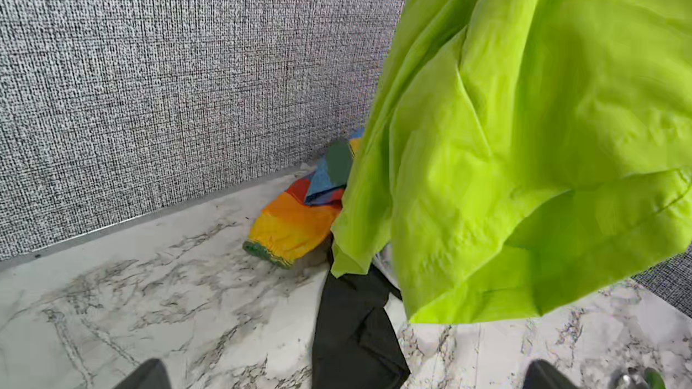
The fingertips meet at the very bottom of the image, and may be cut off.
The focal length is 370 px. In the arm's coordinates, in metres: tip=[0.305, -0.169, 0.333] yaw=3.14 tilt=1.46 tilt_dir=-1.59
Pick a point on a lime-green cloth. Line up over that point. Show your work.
Lime-green cloth: at (608, 54)
Going straight down, the gripper lands: below the picture
Offset right in the picture ≈ 0.118 m
Offset up in the picture ≈ 0.119 m
Picture right, in the arm's axes = (cos(yaw), sin(yaw)) = (cos(3.14), sin(3.14)) = (-1.000, 0.002)
Picture up, in the arm's axes = (-sin(yaw), cos(yaw)) = (-0.002, -1.000)
Move = offset right × picture right + offset up × picture up = 0.118 × (-1.000, 0.002) + 0.119 × (-0.002, -1.000) = (-0.118, -0.119) m
Goal = tip + move = (0.305, -0.169) + (-0.118, -0.119) = (0.187, -0.288) m
Distance to move = √((-0.118)² + (-0.119)²) = 0.168 m
Already lined up (within 0.02 m)? 0.168 ≥ 0.02, so no
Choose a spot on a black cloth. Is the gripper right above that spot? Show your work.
Black cloth: at (361, 370)
Going straight down, the gripper lands: below the picture
Offset right in the picture ≈ 0.078 m
Offset up in the picture ≈ 0.185 m
Picture right, in the arm's axes = (cos(yaw), sin(yaw)) = (cos(3.14), sin(3.14)) = (-1.000, 0.002)
Picture up, in the arm's axes = (-sin(yaw), cos(yaw)) = (-0.002, -1.000)
Move = offset right × picture right + offset up × picture up = 0.078 × (-1.000, 0.002) + 0.185 × (-0.002, -1.000) = (-0.078, -0.185) m
Goal = tip + move = (0.305, -0.169) + (-0.078, -0.185) = (0.227, -0.354) m
Distance to move = √((-0.078)² + (-0.185)²) = 0.201 m
Lined up (within 0.02 m)? 0.201 ≥ 0.02, so no
